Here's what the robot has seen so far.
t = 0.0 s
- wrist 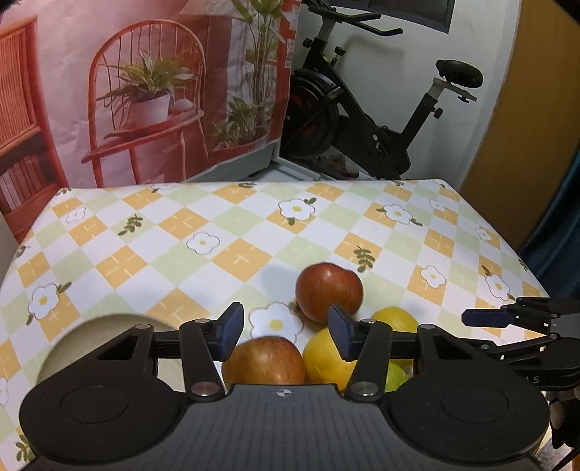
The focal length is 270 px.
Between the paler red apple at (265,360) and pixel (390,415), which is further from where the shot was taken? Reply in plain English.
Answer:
Of pixel (390,415) and the paler red apple at (265,360), the one farther from the camera is the paler red apple at (265,360).
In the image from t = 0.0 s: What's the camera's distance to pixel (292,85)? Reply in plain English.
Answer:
The camera's distance to pixel (292,85) comes out to 119.0cm.
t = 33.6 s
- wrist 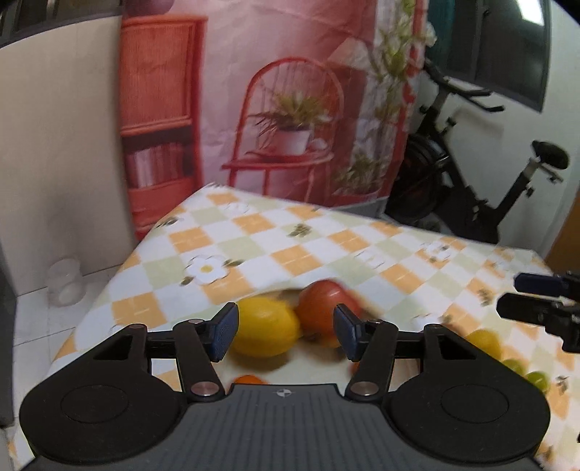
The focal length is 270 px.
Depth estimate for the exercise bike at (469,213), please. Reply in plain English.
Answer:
The exercise bike at (469,213) appears at a camera distance of 106.7cm.
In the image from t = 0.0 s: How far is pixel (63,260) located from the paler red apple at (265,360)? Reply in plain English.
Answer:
As the crow flies, pixel (63,260) to the paler red apple at (265,360) is 31.4cm.
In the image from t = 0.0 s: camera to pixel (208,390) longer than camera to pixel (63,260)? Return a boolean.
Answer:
false
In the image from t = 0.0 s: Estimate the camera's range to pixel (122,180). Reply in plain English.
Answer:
The camera is separated from pixel (122,180) by 71.0cm.
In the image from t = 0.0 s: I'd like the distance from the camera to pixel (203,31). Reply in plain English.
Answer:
From where the picture was taken, pixel (203,31) is about 62.9cm away.
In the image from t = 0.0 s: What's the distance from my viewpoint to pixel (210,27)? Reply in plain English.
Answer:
The picture puts pixel (210,27) at a depth of 63.4cm.
